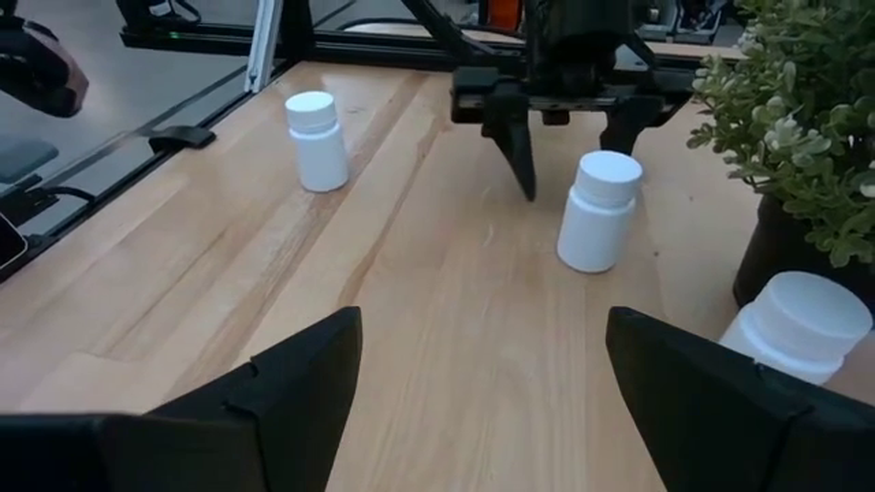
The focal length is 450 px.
Where does the bottle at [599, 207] lie, in inches, relative to the point between the gripper's closed fingertips? Use camera axes x right, y up, z backward.
(3.3, 1.7, -6.0)
vector from the fingertips to the plant, camera axes (x right, y up, z backward), in inches?
(5.1, 3.1, -2.7)
